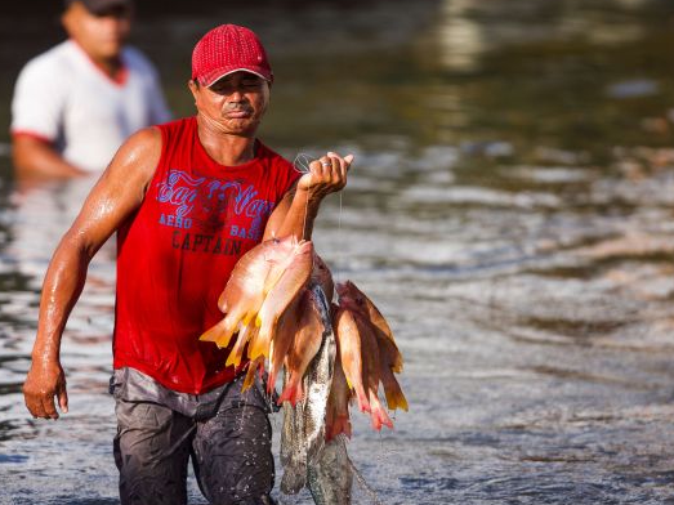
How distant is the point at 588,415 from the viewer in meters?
15.0

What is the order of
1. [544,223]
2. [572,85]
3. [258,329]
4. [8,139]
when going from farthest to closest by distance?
[572,85]
[8,139]
[544,223]
[258,329]

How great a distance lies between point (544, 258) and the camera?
68.3ft

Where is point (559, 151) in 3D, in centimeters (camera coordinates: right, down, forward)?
(178, -81, 2746)

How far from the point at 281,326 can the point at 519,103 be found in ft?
68.5

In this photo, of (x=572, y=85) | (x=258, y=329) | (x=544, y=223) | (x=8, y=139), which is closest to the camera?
(x=258, y=329)

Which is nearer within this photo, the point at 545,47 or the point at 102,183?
the point at 102,183

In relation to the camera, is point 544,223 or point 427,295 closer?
point 427,295

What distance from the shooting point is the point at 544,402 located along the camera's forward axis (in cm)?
1544

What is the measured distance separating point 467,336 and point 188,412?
6.15 metres

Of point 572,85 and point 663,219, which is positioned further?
point 572,85

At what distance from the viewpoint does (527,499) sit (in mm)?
12862

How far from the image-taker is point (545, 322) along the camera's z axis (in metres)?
18.1

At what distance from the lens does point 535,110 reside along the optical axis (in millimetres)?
30987

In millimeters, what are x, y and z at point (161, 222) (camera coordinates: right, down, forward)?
(-573, -99, 11202)

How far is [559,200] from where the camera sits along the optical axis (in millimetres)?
23953

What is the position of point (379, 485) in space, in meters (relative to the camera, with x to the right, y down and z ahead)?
(0.16, 0.90, 13.30)

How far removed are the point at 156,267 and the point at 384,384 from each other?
85 cm

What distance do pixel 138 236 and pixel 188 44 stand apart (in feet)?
87.6

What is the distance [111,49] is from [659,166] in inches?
260

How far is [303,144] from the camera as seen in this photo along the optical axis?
2765cm

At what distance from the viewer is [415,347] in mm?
17105

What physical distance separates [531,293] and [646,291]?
641mm
